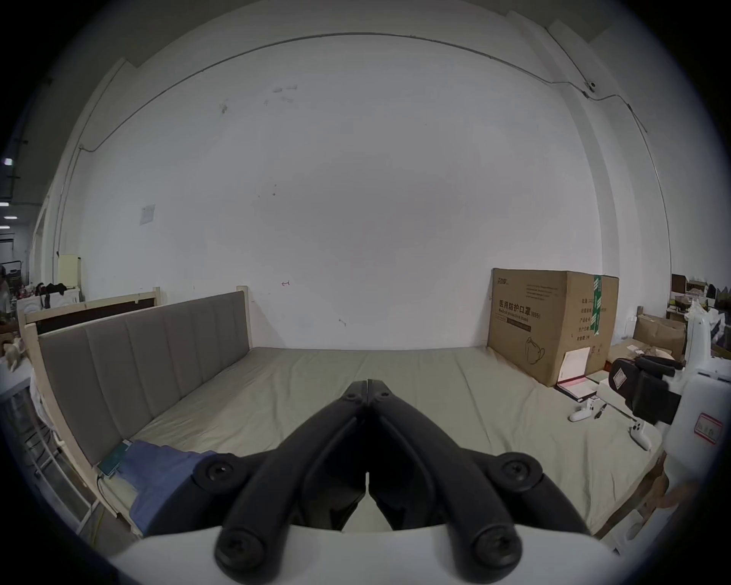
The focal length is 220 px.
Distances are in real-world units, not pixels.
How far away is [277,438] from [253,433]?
0.08 metres

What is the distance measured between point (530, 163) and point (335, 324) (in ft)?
5.87

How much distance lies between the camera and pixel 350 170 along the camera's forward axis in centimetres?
113.0

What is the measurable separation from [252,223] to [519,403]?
5.216 ft

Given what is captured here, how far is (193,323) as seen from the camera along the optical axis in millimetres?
689

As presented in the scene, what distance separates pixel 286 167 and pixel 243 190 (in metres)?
0.31

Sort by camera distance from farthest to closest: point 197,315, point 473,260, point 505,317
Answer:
point 473,260 → point 505,317 → point 197,315

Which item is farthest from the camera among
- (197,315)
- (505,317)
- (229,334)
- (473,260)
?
(473,260)

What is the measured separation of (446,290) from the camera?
47.57 inches

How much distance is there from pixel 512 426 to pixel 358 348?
902 millimetres

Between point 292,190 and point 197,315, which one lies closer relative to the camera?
point 197,315

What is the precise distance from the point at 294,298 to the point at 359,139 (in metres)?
1.04

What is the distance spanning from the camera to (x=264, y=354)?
1.10 m

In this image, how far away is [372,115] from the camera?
42.85 inches

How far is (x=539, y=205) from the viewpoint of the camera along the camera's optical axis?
113.0cm

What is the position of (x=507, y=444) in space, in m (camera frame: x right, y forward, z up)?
(0.386, 0.412, -0.412)

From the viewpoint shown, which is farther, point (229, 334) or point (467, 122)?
point (467, 122)

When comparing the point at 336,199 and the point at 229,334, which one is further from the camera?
the point at 336,199

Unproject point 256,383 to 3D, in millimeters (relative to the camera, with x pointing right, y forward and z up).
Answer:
(-454, 775, -372)

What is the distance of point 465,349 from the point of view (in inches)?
46.69

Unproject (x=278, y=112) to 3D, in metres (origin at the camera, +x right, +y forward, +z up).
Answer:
(-0.598, 1.071, 1.248)

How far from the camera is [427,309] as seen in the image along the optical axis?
1.22 m

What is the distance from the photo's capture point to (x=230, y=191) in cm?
112.7
